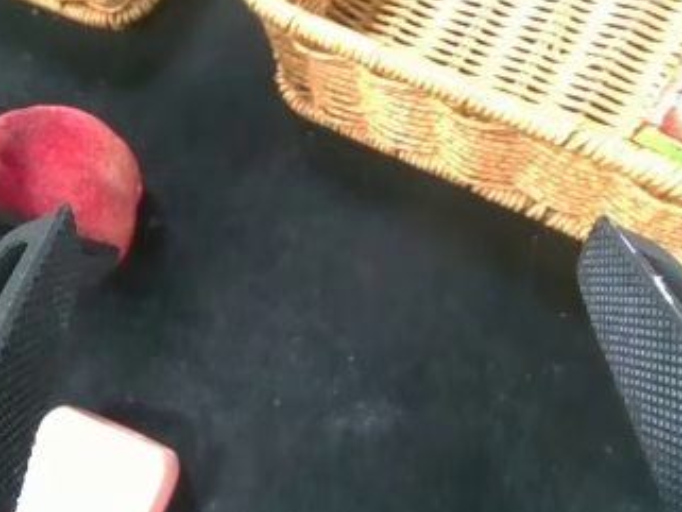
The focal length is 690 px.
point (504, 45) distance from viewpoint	29.2 cm
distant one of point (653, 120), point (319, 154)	point (319, 154)
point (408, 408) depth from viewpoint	25.0 cm
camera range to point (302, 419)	25.4 cm
